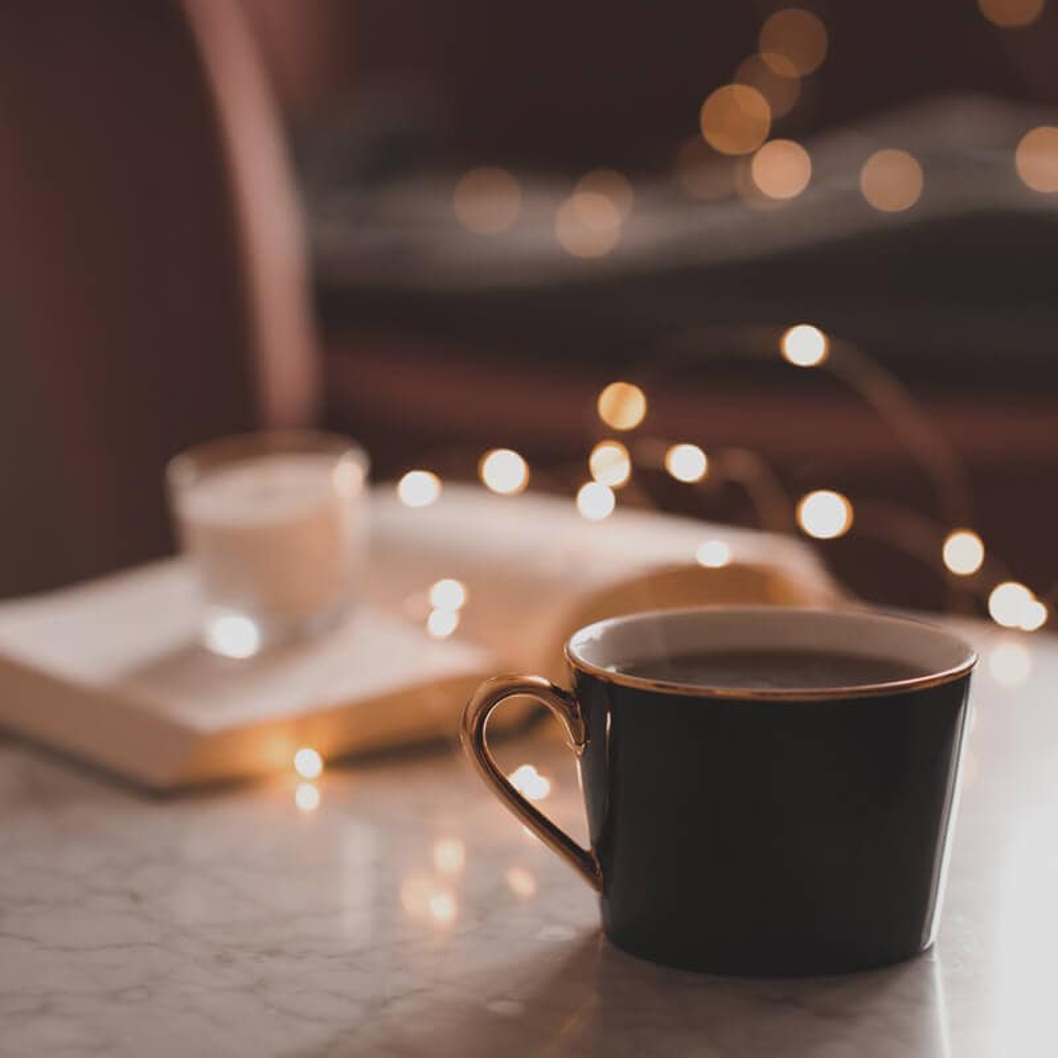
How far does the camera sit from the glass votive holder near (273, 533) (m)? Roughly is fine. 0.82
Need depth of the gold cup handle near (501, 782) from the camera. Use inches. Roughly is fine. 24
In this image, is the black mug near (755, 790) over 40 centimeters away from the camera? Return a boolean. True
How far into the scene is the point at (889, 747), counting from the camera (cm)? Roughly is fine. 59
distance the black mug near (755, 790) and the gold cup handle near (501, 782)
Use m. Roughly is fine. 0.06
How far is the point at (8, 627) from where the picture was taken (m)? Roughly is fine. 0.81
